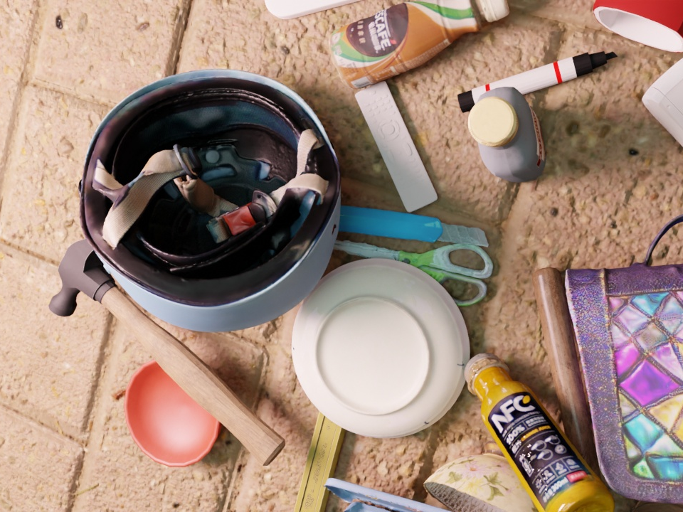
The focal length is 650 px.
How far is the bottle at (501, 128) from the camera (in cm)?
54.0
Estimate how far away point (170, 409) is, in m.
0.709
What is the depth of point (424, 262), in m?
0.634
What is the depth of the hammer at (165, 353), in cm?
67.8
